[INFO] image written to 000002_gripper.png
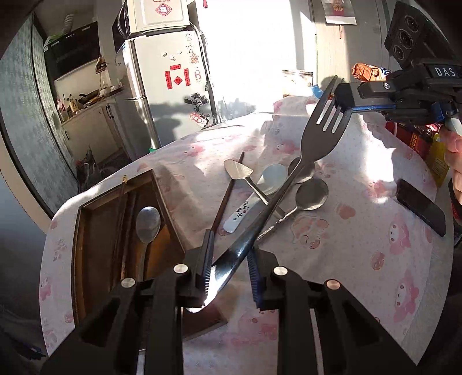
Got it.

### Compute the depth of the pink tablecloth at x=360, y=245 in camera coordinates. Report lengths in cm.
around 16.8 cm

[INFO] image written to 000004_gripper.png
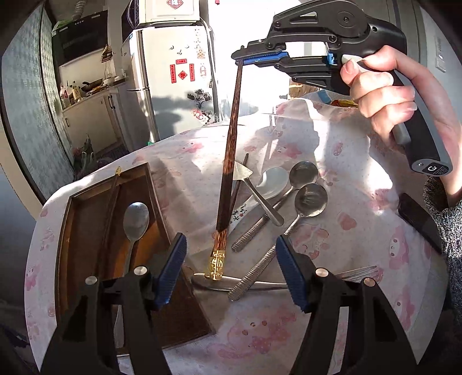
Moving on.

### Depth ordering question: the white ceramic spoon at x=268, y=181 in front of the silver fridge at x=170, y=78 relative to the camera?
yes

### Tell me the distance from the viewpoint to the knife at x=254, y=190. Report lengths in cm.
around 23.8 cm

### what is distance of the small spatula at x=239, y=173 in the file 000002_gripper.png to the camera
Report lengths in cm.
around 29.6 cm

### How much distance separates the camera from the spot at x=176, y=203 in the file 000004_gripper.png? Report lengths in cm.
around 24.2 cm

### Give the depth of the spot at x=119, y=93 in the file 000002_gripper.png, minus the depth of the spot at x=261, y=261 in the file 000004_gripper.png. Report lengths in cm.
67.2 cm

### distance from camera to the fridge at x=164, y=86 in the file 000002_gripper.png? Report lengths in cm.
around 70.0 cm

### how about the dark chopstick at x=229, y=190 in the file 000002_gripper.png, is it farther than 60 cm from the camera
no

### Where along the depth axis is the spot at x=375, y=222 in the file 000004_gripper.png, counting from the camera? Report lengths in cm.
around 19.1 cm

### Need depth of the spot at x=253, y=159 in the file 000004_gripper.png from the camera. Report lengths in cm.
around 31.8 cm

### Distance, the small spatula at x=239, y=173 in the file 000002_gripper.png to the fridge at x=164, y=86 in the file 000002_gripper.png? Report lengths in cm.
around 70.1 cm

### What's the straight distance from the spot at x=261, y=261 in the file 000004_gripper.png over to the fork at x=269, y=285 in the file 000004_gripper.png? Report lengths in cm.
around 2.9 cm

